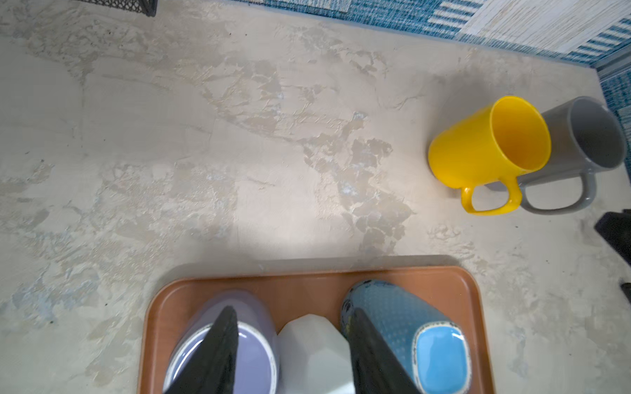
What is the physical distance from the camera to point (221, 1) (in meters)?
0.308

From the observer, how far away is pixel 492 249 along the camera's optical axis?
351 mm

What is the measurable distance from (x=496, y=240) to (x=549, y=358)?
15.2 cm

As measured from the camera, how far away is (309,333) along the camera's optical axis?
222 millimetres

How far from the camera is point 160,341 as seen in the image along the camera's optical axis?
0.740 feet

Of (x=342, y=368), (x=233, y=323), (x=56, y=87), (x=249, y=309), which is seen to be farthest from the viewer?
(x=56, y=87)

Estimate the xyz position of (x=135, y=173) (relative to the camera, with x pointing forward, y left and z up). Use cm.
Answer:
(24.5, 19.6, 2.4)

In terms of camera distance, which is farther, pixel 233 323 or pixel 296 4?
pixel 296 4

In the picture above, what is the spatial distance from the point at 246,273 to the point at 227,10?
0.324m

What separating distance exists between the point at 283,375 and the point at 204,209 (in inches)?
6.63

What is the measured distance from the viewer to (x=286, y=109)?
0.304 meters

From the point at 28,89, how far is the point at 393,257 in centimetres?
45.1

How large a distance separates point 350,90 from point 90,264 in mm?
358

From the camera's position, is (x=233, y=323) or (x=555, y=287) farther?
(x=555, y=287)

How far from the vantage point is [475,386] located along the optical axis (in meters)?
0.305

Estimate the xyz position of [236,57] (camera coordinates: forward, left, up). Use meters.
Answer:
(0.298, 0.105, 0.171)

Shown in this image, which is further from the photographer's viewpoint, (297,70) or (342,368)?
(297,70)

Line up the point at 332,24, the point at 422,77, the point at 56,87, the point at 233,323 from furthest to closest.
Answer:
the point at 422,77, the point at 332,24, the point at 56,87, the point at 233,323

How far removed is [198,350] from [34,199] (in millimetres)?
286

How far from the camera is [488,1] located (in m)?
0.377

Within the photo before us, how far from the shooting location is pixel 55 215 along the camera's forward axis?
220mm

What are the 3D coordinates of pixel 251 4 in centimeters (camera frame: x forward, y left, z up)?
(32.5, 9.2, 26.0)

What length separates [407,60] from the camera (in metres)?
0.372
